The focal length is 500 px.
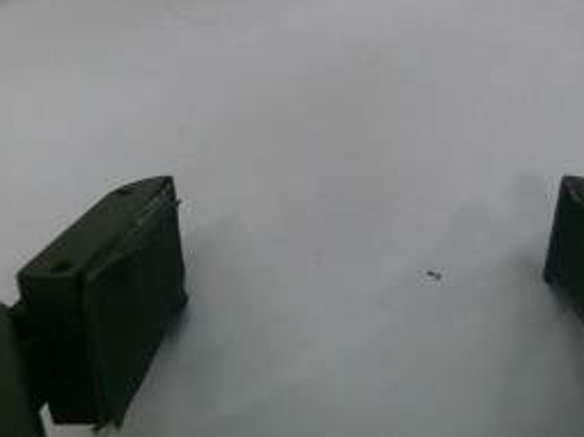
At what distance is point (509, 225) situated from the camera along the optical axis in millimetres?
106

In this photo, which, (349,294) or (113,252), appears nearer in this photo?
(113,252)

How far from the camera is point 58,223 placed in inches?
4.45

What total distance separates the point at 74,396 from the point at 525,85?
119 millimetres

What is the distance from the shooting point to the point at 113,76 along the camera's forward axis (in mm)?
131

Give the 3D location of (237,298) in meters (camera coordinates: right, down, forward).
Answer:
(-0.011, 0.016, 0.103)

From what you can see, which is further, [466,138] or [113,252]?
[466,138]

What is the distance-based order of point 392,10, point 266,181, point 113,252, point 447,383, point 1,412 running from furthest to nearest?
1. point 392,10
2. point 266,181
3. point 447,383
4. point 113,252
5. point 1,412

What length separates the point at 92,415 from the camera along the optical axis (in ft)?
0.225

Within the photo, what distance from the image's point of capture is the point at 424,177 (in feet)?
0.368

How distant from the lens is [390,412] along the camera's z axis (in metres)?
0.091

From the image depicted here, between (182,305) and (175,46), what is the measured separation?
71 millimetres

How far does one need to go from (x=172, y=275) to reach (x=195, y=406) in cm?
2.5

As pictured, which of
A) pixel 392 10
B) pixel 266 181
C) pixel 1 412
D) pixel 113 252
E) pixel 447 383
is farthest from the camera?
pixel 392 10

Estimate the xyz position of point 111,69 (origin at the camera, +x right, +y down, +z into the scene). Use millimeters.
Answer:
(-47, -39, 132)

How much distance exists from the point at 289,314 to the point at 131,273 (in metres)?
0.036

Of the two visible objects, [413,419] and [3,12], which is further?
[3,12]

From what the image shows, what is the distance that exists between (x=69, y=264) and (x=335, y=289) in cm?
5.3

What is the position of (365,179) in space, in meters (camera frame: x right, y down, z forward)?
(0.017, -0.009, 0.113)

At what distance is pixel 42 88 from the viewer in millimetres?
130

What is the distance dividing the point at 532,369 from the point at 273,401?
0.050 meters

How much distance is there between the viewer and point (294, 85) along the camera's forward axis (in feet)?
0.414

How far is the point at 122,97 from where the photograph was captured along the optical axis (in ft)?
0.418
